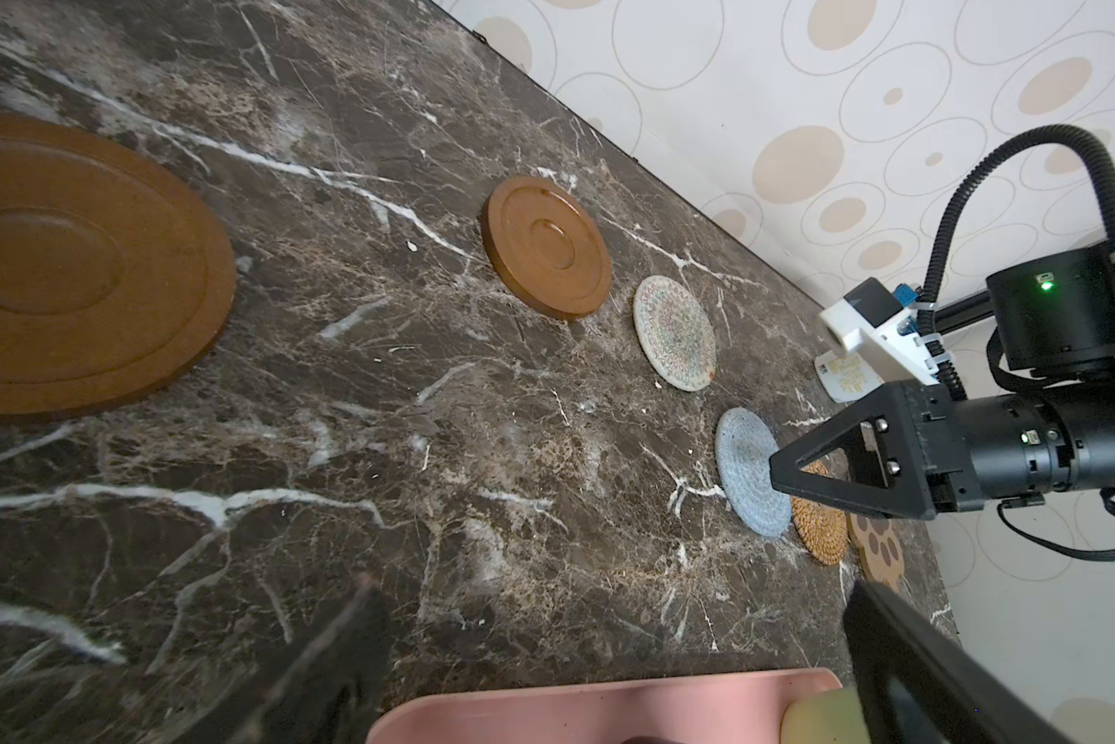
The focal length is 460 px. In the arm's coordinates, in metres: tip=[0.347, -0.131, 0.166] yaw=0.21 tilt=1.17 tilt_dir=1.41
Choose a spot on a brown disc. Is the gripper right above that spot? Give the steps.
Brown disc: pixel (96, 252)
Spot straight below the gripper: (364, 643)
Offset right in the image ≈ -0.132 m
Offset up in the image ≈ 0.119 m
Image right, in the arm's axes = (cos(yaw), sin(yaw)) = (cos(0.21), sin(0.21)) = (0.978, 0.208)
Image up, in the arm's axes = (-sin(yaw), cos(yaw)) = (-0.208, 0.978)
Move = offset right × image right + offset up × image up = -0.132 × (0.978, 0.208) + 0.119 × (-0.208, 0.978) = (-0.154, 0.089) m
New position = tip + move = (0.347, -0.131) + (-0.154, 0.089) = (0.193, -0.042) m
Length of the move = √((-0.154)² + 0.089²) = 0.178 m
Lined up (within 0.02 m)? 0.178 ≥ 0.02, so no
